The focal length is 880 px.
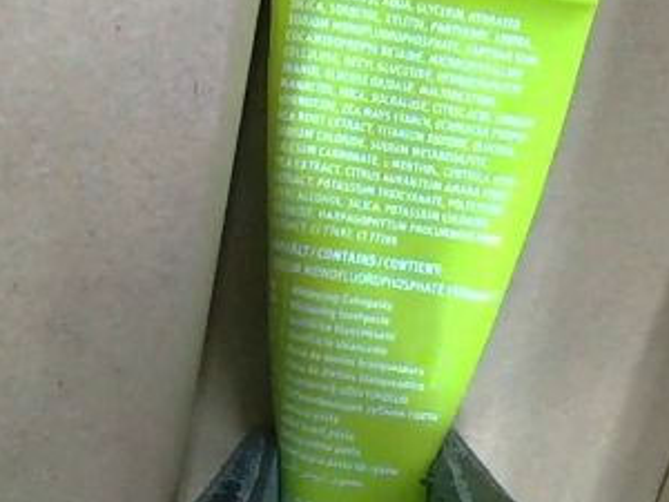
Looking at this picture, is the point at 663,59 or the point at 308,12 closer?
the point at 308,12

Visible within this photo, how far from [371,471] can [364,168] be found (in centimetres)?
4.4

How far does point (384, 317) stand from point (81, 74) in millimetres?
59

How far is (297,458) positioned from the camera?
12.9 centimetres

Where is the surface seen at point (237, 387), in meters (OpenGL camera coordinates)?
(-0.017, -0.024, -0.150)

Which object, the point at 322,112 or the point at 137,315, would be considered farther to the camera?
the point at 137,315

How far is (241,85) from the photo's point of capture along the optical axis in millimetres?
137

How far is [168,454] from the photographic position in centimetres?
15.2

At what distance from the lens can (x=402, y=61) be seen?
119 millimetres

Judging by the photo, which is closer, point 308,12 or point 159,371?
point 308,12

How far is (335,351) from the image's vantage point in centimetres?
12.5

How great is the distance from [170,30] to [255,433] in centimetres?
6.5

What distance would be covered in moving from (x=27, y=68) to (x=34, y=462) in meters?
0.066

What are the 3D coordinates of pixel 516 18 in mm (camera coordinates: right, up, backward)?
(24, 31, -120)

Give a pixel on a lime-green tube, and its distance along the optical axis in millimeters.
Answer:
(382,255), 123 millimeters

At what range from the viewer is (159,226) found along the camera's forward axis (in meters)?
0.142

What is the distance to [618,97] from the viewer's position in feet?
0.474

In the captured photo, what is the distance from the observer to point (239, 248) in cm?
14.4
